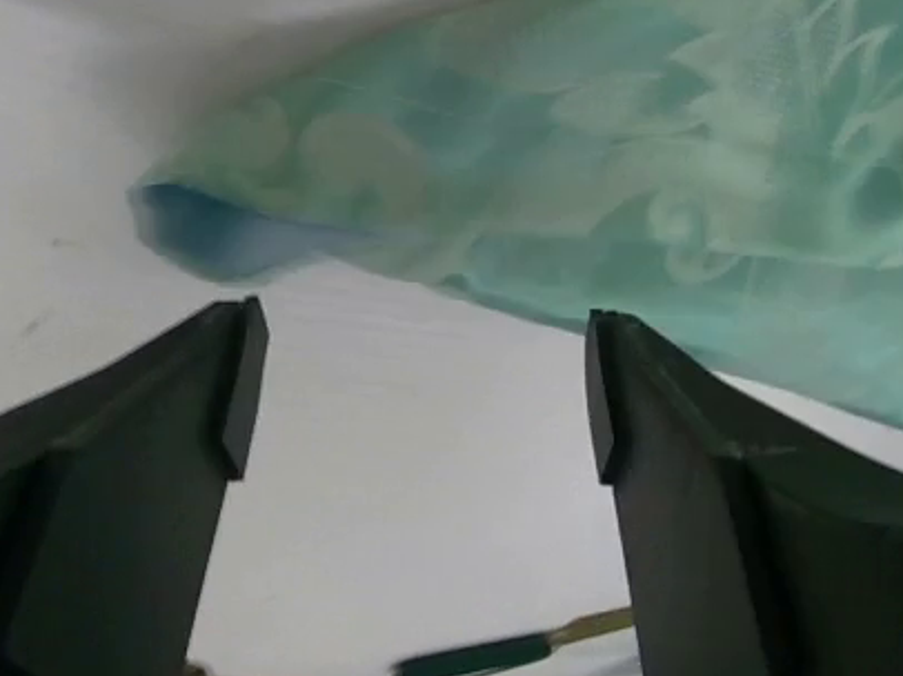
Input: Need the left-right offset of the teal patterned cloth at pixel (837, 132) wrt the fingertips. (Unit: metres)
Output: Probably 0.11 m to the right.
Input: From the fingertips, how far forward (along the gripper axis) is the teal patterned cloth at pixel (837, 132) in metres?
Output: About 0.09 m along the axis.
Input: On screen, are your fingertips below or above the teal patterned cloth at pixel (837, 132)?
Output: The fingertips appear below the teal patterned cloth at pixel (837, 132) in the picture.
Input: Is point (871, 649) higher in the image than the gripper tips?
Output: No.
